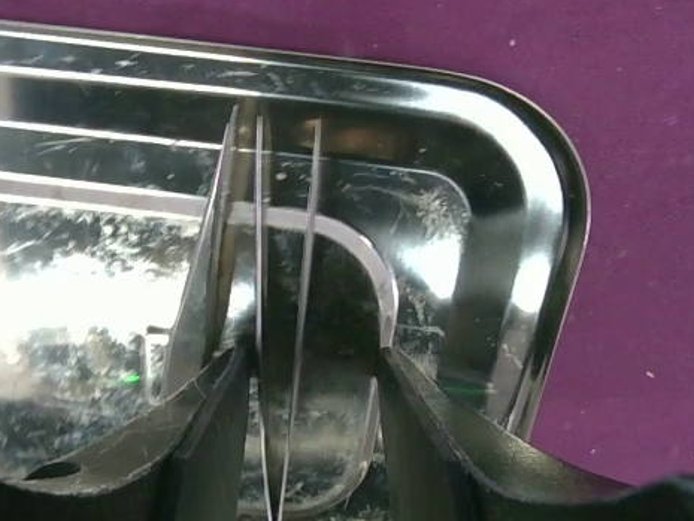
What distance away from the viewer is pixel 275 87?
128mm

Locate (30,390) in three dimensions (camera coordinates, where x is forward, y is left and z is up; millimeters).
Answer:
(155, 87, -36)

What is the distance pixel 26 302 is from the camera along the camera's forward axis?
0.480ft

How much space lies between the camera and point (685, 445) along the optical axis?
0.527 feet

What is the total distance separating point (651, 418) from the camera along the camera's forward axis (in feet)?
0.518

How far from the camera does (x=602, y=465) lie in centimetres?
16.3

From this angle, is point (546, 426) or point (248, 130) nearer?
point (248, 130)

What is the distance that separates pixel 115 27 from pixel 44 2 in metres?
0.016

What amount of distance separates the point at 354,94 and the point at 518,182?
1.65 inches

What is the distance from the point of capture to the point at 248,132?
0.132 meters

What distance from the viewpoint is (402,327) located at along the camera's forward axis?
5.85 inches

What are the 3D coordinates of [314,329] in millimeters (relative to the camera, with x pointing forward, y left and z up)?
(146, 8, -17)

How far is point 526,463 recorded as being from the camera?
0.252 feet

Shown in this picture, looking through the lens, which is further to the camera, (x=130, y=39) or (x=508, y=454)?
(x=130, y=39)

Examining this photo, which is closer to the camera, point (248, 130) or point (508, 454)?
point (508, 454)

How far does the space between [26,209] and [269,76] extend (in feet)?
0.220

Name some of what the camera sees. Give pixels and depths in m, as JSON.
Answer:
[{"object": "steel tray", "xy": [545, 193], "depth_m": 0.136}]
